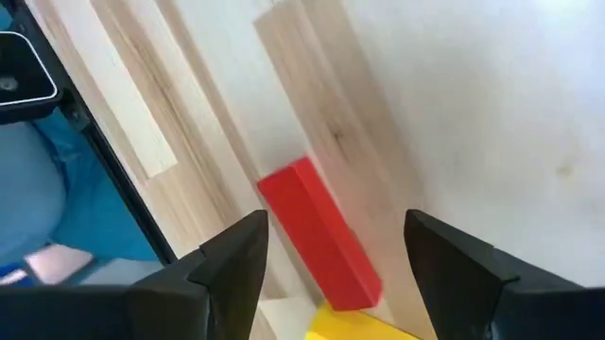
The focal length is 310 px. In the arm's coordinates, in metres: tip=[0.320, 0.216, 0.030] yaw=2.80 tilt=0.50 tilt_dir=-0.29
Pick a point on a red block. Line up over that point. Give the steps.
Red block: pixel (293, 188)
Spot straight below the gripper: (361, 193)
Error right in the image ≈ -0.024 m
Error up in the image ≈ 0.003 m
Image right, in the arm's axes = (cos(yaw), sin(yaw)) = (cos(2.80), sin(2.80)) = (-0.942, 0.335)
Image up, in the arm's axes = (-sin(yaw), cos(yaw)) = (-0.335, -0.942)
Move = error right × image right + error up × image up = -0.024 × (-0.942, 0.335) + 0.003 × (-0.335, -0.942) = (0.022, -0.011) m
Target = tip + move = (0.320, 0.216) + (0.022, -0.011) = (0.342, 0.205) m
Distance to move = √(0.022² + (-0.011)²) = 0.025 m
Lined up already (within 0.02 m)? 0.025 ≥ 0.02, so no
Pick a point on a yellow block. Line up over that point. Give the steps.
Yellow block: pixel (337, 325)
Spot straight below the gripper: (361, 193)
Error right in the image ≈ -0.004 m
Error up in the image ≈ -0.069 m
Image right, in the arm's axes = (cos(yaw), sin(yaw)) = (cos(2.80), sin(2.80)) = (-0.942, 0.335)
Image up, in the arm's axes = (-sin(yaw), cos(yaw)) = (-0.335, -0.942)
Move = error right × image right + error up × image up = -0.004 × (-0.942, 0.335) + (-0.069) × (-0.335, -0.942) = (0.027, 0.064) m
Target = tip + move = (0.320, 0.216) + (0.027, 0.064) = (0.347, 0.280) m
Distance to move = √(0.027² + 0.064²) = 0.069 m
Lined up already (within 0.02 m)? 0.069 ≥ 0.02, so no
